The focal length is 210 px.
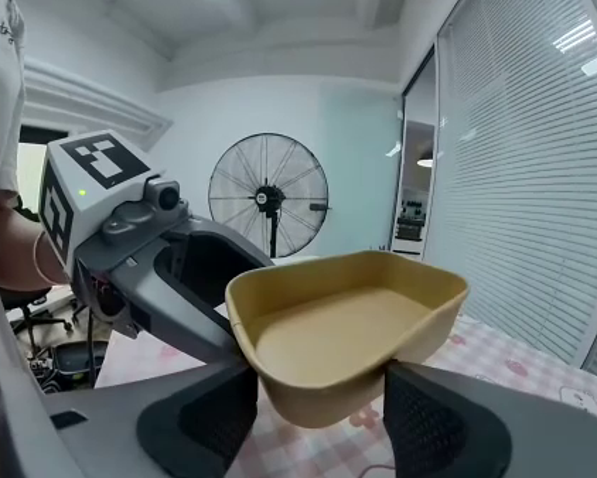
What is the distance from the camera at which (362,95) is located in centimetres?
203.0

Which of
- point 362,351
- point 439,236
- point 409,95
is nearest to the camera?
point 362,351

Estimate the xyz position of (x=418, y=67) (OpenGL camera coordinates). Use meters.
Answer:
(0.991, 1.529, -1.431)

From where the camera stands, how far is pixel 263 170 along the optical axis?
130.7 cm

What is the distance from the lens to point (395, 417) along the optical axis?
6.3 cm

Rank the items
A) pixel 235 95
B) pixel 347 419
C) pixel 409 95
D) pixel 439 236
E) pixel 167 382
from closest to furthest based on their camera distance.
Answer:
pixel 167 382, pixel 347 419, pixel 439 236, pixel 409 95, pixel 235 95

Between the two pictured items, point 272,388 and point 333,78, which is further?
point 333,78

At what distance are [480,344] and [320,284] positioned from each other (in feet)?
1.175

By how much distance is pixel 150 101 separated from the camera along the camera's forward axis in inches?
91.63

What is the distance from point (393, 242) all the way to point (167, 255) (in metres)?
2.387

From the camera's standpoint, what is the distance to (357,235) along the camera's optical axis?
225.9 centimetres

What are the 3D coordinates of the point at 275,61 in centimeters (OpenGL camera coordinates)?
(-31.2, 206.2, -213.1)

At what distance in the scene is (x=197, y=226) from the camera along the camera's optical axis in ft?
0.582

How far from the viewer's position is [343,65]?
79.70 inches

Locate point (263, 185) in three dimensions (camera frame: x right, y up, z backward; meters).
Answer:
(-0.218, 0.331, -1.326)

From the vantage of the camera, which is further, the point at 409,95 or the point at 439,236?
the point at 409,95

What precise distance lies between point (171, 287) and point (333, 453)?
19.4 centimetres

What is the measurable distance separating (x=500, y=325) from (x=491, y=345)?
0.488m

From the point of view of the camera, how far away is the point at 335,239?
2.294 meters

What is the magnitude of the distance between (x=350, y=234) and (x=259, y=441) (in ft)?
7.252

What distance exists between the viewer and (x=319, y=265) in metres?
0.148

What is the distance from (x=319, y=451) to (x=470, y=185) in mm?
1157

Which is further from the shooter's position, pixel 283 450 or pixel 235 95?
pixel 235 95
